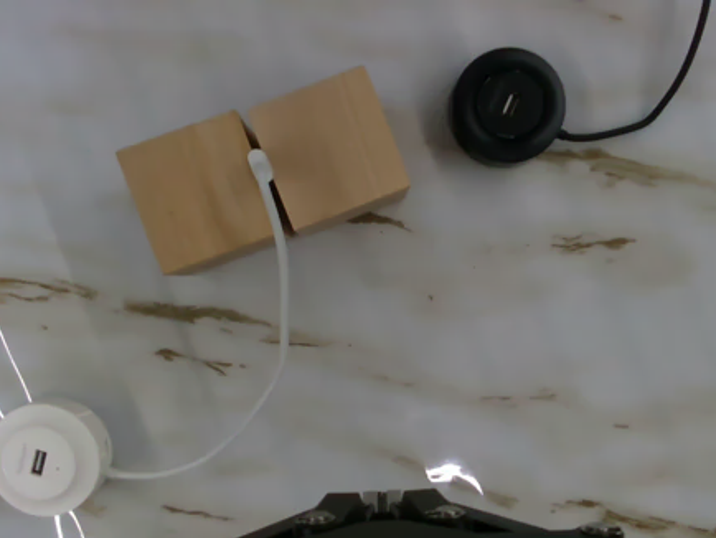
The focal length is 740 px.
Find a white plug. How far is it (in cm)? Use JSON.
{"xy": [48, 454], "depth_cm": 38.2}
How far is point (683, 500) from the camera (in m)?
0.422
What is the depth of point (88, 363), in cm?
40.5
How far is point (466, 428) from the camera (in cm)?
41.6
